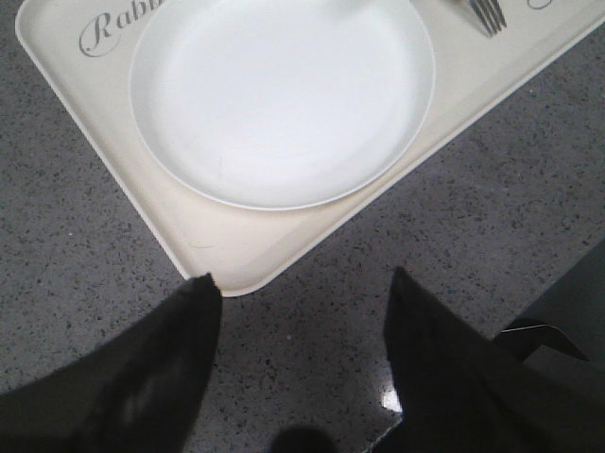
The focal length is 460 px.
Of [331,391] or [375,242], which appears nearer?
[331,391]

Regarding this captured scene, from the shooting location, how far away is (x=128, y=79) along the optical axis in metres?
0.312

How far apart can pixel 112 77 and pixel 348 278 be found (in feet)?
0.679

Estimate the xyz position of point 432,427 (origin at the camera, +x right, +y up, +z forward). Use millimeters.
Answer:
(25, -43, 91)

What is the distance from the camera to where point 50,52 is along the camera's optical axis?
0.323m

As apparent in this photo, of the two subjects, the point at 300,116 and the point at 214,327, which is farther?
the point at 300,116

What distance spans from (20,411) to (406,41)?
0.935ft

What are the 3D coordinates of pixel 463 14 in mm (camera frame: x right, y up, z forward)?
(106, 127, 310)

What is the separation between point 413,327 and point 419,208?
0.584 feet

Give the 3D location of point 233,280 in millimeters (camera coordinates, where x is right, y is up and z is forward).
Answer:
(-39, -42, 260)

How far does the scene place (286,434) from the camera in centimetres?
23.2

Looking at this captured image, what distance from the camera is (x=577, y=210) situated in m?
0.262

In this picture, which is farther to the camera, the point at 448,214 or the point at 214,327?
the point at 448,214

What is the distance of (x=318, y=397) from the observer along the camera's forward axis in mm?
237

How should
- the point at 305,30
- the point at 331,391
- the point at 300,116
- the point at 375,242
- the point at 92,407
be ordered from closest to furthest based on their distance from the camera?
1. the point at 92,407
2. the point at 331,391
3. the point at 375,242
4. the point at 300,116
5. the point at 305,30

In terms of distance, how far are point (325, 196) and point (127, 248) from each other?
0.393 ft

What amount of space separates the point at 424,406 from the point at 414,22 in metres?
0.256

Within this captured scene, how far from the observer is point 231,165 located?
0.926 ft

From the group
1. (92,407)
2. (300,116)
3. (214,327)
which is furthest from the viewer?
(300,116)

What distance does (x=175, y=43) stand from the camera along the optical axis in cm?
31.1

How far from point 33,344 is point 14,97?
0.167 m

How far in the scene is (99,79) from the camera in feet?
1.029

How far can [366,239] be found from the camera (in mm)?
264
